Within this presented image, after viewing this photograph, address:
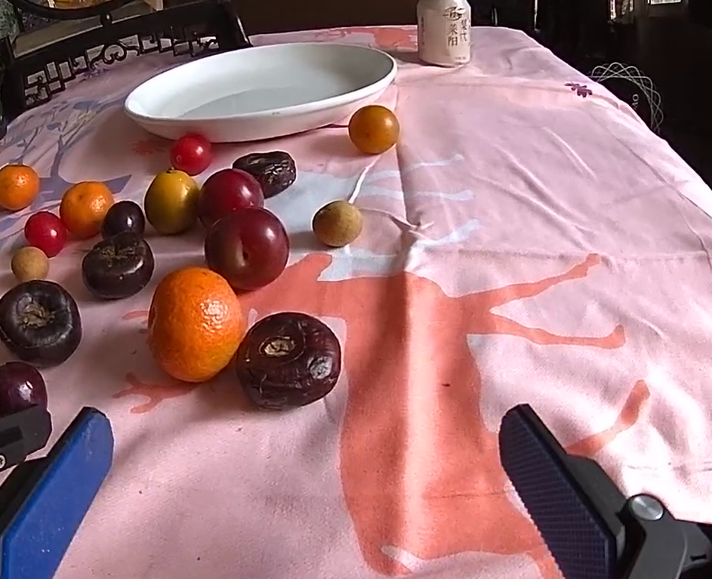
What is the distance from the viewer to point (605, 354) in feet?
0.598

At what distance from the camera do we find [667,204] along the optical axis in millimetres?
258

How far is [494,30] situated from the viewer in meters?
0.657

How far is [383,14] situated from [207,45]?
0.724m

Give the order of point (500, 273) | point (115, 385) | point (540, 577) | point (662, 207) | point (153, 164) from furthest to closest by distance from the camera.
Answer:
point (153, 164)
point (662, 207)
point (500, 273)
point (115, 385)
point (540, 577)

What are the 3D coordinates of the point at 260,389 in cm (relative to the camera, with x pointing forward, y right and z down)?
(16.4, -3.4, 3.6)

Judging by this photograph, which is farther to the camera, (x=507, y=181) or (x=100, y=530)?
(x=507, y=181)

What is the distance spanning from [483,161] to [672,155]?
0.559ft

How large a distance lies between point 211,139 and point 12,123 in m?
0.445

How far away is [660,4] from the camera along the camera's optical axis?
1703mm

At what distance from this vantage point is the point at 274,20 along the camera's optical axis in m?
1.154

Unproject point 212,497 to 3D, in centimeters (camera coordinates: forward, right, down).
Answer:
(14.5, -4.8, 7.3)

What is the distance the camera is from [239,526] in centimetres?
13.7

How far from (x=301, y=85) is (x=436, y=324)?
0.342 metres

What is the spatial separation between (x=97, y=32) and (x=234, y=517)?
0.651 meters

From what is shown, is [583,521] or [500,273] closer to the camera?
[583,521]

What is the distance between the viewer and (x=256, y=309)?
216 millimetres

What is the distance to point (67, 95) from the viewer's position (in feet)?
1.795

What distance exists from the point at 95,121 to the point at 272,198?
28.9 cm

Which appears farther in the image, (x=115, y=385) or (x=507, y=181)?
(x=507, y=181)

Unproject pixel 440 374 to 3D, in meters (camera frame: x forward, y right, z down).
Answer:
(0.181, 0.034, 0.033)

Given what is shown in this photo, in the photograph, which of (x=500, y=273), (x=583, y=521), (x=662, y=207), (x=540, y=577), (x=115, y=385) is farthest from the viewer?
(x=662, y=207)

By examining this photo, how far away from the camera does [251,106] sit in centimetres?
40.7
